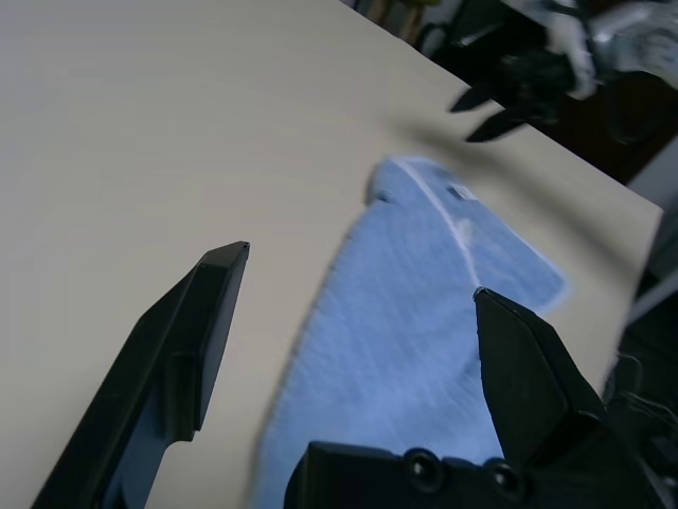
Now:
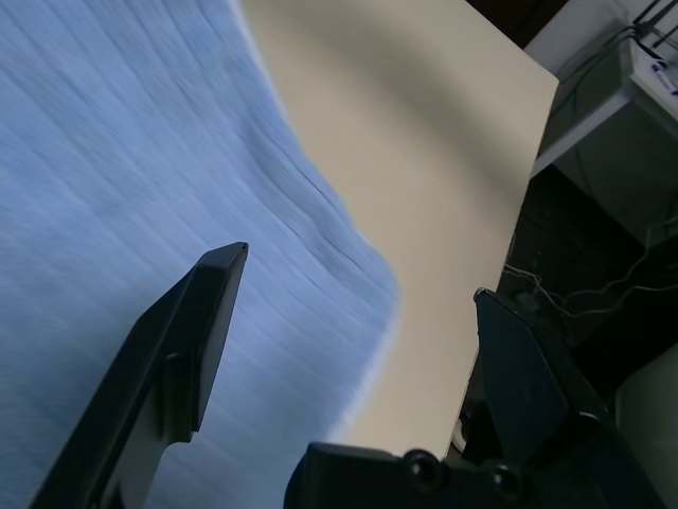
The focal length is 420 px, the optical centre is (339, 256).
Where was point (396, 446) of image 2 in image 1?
hidden
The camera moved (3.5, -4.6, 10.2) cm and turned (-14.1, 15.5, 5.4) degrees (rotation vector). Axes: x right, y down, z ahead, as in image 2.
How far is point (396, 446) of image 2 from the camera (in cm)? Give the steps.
In image 1: hidden, so can't triangulate
Depth ~ 19.8 cm
